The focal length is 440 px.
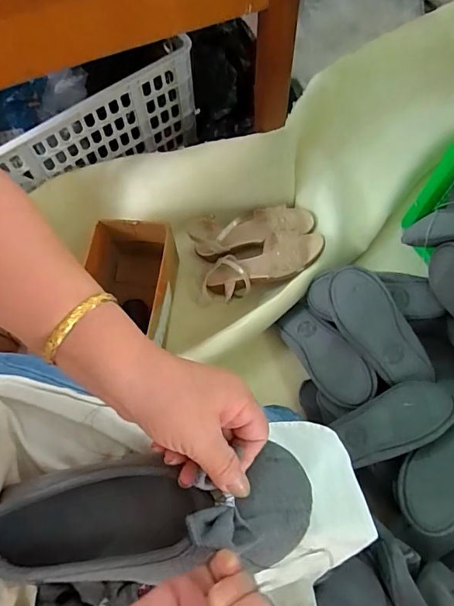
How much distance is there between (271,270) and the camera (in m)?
0.833

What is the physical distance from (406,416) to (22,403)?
54.0cm

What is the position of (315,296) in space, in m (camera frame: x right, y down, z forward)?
(0.165, -0.012, 0.816)

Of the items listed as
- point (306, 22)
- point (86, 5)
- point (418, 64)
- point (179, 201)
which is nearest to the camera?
point (86, 5)

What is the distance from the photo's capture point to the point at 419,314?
29.66 inches

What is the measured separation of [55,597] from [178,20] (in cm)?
60.1

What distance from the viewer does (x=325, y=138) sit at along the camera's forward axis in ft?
3.275

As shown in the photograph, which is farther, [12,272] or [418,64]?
[418,64]

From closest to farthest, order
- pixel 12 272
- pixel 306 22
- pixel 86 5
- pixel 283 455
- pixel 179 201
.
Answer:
pixel 12 272 < pixel 283 455 < pixel 86 5 < pixel 179 201 < pixel 306 22

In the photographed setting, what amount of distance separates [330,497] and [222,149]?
2.158 ft

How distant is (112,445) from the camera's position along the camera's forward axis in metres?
0.370

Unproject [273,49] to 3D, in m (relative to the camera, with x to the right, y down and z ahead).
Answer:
(0.066, -0.357, 0.610)

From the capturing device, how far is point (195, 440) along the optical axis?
0.278m

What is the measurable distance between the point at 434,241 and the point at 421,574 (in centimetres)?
49.7

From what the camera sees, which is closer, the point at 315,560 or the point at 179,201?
the point at 315,560

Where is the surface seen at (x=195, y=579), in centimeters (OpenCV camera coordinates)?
(-2.0, 17.4, 28.2)

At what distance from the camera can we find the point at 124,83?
0.772 meters

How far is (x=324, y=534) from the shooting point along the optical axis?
34.4 cm

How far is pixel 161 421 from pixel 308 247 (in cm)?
60.6

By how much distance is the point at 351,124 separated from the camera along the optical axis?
105.0cm

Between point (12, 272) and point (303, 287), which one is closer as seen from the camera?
point (12, 272)

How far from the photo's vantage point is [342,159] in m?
1.062

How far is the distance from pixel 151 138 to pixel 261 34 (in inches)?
15.85
